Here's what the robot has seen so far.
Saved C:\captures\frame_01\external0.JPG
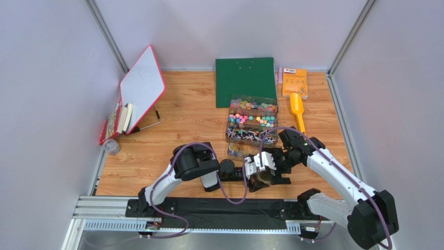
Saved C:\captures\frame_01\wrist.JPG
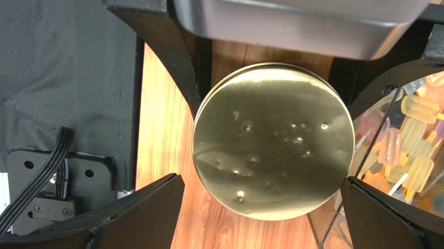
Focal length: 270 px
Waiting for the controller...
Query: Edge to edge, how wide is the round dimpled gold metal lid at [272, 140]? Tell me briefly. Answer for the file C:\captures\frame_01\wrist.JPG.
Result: Edge to edge, the round dimpled gold metal lid at [272, 140] spans 8.0 cm.
